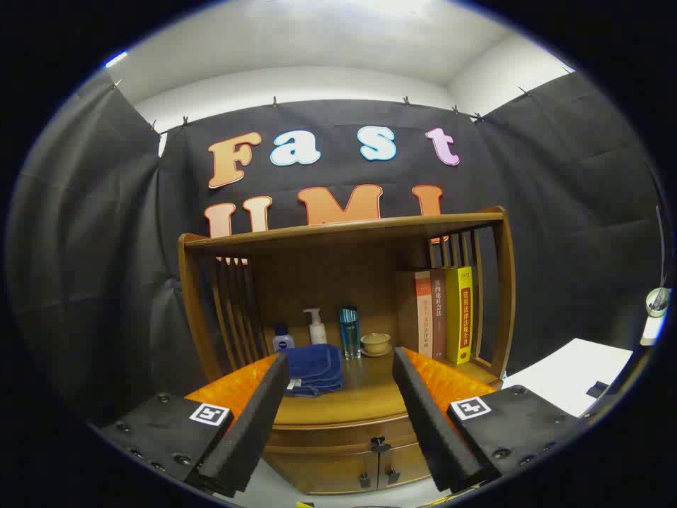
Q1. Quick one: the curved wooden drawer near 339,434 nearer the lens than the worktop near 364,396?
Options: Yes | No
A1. Yes

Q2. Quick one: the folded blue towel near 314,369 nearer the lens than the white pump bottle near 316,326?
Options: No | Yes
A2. Yes

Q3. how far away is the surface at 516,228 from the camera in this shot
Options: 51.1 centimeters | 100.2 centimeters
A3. 100.2 centimeters

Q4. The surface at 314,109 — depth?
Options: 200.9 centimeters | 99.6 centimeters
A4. 99.6 centimeters

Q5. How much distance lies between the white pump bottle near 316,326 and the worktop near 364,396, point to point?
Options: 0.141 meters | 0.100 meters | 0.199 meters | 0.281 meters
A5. 0.281 meters

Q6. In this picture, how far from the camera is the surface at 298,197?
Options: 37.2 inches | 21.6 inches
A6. 37.2 inches

